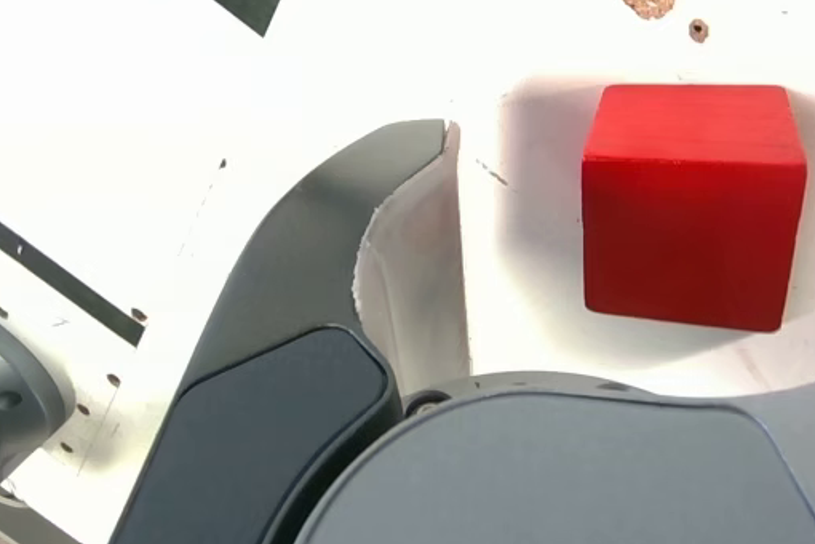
1. Quick one: is the red cube under 0.8 inches wide? Reply YES or NO.
NO
